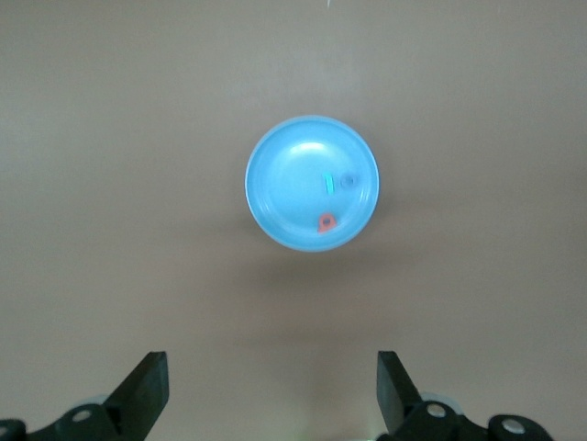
- If you measured from the camera, would the point at [388, 187] or the point at [204, 375] be closer? Format: JSON
- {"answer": "point at [388, 187]"}
- How far away from the viewer does the blue plate at pixel [285, 184] sit in inches? Format: JSON
- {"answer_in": 21.4}
- What's farther from the viewpoint: the point at [142, 101] or the point at [354, 395]? Format: JSON
- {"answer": "point at [354, 395]"}
- If I drew a straight line from the point at [142, 101] to the blue plate at pixel [285, 184], how long would it be in inches? Format: JSON
- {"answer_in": 9.7}
- What's the z-distance of the point at [171, 69] from the camera in inches? Format: JSON
- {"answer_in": 20.3}
- how far the point at [211, 18] from the point at [204, 375]
I need it in inches. Format: JSON
- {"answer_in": 22.9}
- Does the point at [436, 222] lie beyond 30 inches of the camera? Format: JSON
- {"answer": false}
- Determine whether the point at [211, 18] is located at a distance greater than 33 inches from the camera. Format: JSON
- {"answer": false}
